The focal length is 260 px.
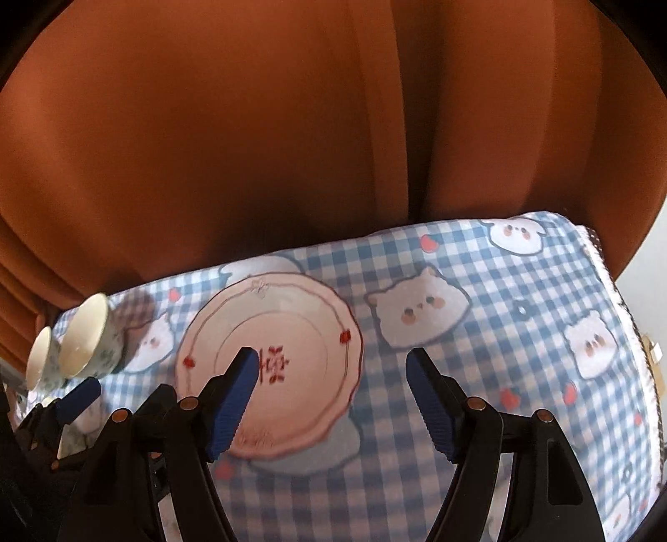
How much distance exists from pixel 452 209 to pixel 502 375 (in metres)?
0.206

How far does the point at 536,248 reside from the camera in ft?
0.843

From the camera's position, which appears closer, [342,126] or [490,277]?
[342,126]

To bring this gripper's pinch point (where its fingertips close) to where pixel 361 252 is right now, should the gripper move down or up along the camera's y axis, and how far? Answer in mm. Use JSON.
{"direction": "up", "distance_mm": 73}

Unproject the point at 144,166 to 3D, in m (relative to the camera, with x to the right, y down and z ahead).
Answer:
(-0.192, -0.122, 0.190)

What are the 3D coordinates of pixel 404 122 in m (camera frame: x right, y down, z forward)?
(0.072, -0.162, 0.211)

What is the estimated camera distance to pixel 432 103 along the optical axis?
198 millimetres

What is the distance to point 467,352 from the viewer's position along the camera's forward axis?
20.8 centimetres

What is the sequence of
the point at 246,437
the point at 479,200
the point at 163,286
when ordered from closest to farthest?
the point at 246,437
the point at 479,200
the point at 163,286

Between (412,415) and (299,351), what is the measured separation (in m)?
0.114

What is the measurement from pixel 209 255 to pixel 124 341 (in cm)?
17.9

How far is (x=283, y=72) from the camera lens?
0.481ft

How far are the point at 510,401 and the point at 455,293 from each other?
0.125 metres

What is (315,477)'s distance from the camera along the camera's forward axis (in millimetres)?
162

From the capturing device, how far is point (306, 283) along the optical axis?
0.242m

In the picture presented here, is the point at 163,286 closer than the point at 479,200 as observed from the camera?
No

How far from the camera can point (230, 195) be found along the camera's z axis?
245 millimetres

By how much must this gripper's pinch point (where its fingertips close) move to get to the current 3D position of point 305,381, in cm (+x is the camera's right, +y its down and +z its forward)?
(-2.3, 4.6, 7.9)

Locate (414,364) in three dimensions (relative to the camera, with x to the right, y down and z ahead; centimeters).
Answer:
(3.5, 3.3, 9.9)

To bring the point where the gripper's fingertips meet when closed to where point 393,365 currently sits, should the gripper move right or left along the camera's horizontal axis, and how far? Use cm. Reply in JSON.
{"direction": "right", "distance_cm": 5.3}

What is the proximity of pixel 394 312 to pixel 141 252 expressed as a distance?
33.8 cm

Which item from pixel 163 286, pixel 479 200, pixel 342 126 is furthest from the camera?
pixel 163 286

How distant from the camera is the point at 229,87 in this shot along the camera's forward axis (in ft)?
0.492

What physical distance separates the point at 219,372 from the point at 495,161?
1.265 ft

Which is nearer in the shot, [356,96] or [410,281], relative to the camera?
[356,96]

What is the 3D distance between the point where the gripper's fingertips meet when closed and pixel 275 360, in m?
0.113

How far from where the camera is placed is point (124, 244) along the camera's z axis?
10.50 inches
